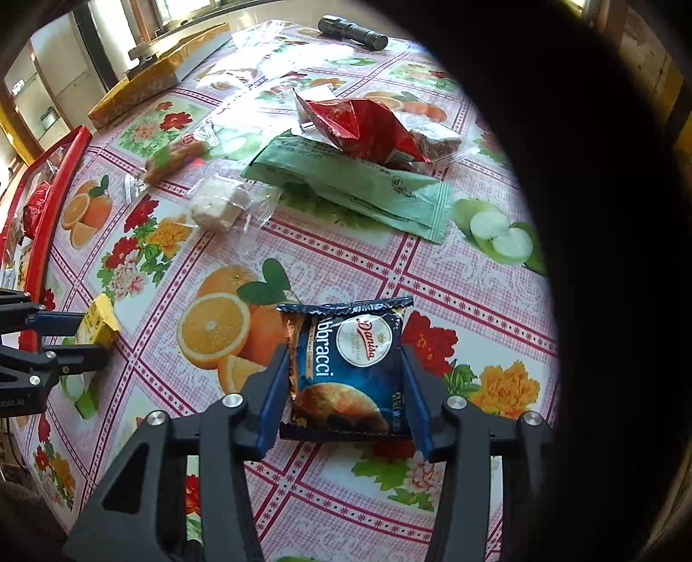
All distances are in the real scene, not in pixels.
The distance from the spot at [199, 240] to the spot at [354, 263] is ten centimetres.
From where the picture was taken, the blue biscuit packet at [350, 371] is about ten centimetres away.
The scene depth at the spot at [354, 263] is fifteen centimetres.
The camera is separated from the spot at [388, 76] by twenty-five centimetres.
The spot at [233, 358] appears at a camera distance of thirteen centimetres.
Between the spot at [221, 114] and the spot at [238, 485], the lens is nearest to the spot at [238, 485].
